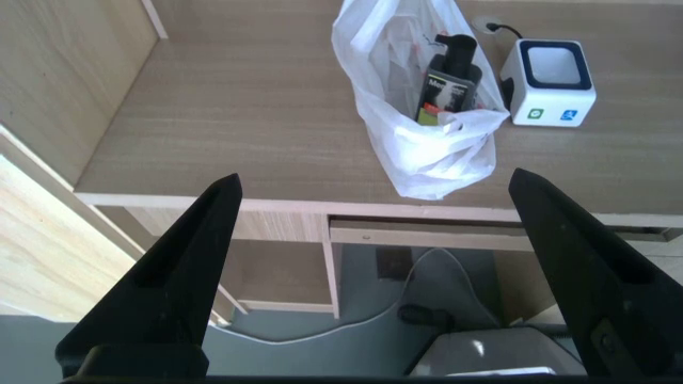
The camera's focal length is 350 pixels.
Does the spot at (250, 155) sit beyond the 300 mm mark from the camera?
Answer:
yes
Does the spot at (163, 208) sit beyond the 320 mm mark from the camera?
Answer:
yes
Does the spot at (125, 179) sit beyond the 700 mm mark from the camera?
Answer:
no
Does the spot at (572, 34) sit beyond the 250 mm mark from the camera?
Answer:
yes
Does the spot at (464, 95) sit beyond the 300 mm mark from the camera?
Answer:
yes
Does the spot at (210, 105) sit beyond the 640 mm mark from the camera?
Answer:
no
